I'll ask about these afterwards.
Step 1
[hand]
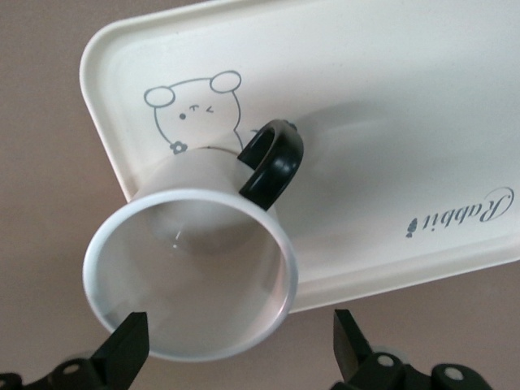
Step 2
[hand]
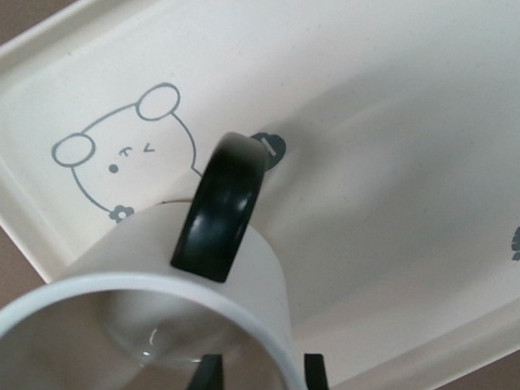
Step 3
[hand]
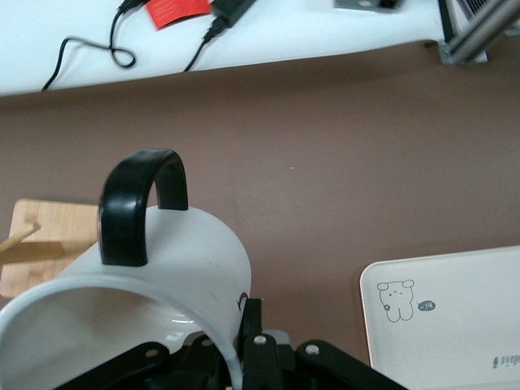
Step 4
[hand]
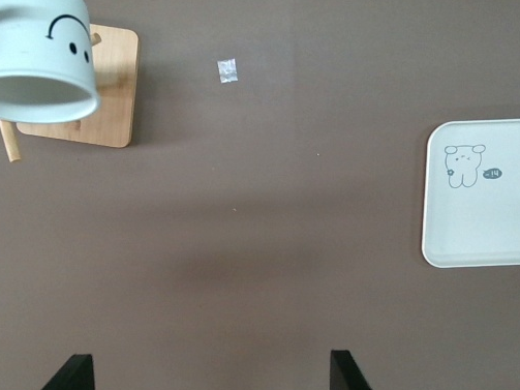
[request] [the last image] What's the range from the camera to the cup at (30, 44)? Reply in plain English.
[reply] Around 255 millimetres.
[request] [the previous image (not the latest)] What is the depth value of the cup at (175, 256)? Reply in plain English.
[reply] 117 millimetres.
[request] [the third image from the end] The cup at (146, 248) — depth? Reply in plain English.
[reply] 123 millimetres or so.
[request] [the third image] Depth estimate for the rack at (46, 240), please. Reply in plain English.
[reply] About 496 millimetres from the camera.
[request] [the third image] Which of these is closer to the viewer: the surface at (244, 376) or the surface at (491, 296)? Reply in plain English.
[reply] The nearer one is the surface at (244, 376).
